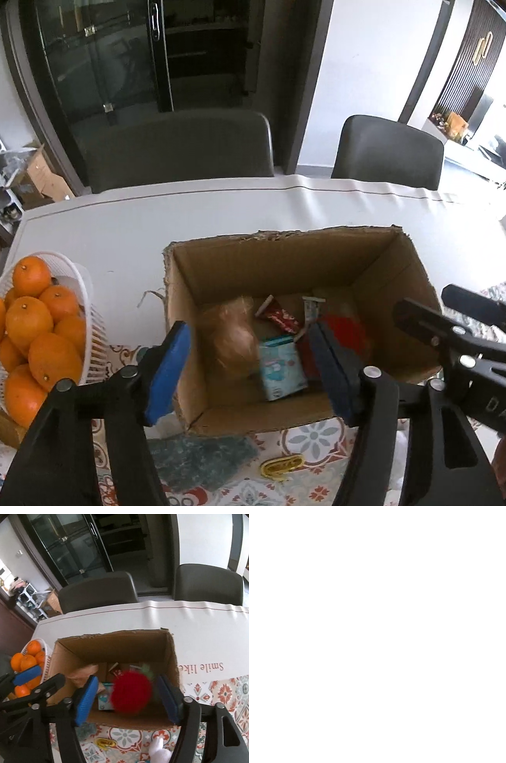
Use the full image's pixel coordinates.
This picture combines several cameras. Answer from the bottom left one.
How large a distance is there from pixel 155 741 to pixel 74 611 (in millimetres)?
584

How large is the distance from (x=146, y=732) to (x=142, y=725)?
0.15 meters

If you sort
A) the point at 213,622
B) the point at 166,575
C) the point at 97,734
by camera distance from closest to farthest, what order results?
1. the point at 97,734
2. the point at 213,622
3. the point at 166,575

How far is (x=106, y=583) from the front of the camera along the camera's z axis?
1.361ft

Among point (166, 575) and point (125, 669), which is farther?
point (166, 575)

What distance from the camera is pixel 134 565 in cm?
197.7

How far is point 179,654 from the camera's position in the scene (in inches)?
11.91

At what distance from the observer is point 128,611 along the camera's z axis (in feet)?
1.41

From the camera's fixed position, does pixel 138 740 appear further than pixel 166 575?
No

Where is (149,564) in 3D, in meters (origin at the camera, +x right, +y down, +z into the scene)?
(0.302, -0.919, 1.215)

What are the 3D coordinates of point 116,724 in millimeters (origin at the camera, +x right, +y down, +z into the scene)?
(-12, 118, 131)

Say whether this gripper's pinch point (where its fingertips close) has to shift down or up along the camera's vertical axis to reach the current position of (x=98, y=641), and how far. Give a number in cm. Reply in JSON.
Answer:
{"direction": "up", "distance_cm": 3.9}

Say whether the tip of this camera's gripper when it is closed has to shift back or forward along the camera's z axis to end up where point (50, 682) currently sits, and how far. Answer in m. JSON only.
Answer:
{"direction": "back", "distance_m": 0.018}

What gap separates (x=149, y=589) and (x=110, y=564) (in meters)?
0.64

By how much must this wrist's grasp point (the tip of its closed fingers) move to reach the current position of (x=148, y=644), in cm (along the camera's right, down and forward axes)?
(4.1, -3.3, 9.1)

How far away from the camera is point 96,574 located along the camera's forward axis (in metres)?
1.27

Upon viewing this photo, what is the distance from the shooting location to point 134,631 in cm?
19.2

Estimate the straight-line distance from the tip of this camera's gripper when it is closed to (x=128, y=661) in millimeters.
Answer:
180

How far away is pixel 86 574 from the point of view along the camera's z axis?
1266mm

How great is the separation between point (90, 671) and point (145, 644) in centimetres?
15.2

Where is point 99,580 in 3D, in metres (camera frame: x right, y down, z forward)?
(-0.098, -0.225, 0.412)

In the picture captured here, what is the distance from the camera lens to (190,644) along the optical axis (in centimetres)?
30.6

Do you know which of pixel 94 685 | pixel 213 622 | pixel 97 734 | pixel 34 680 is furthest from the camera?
pixel 213 622

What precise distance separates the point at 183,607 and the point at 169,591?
1.24m

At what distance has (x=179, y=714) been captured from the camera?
6.2cm

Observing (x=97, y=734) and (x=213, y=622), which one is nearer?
(x=97, y=734)

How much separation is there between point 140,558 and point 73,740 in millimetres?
2764
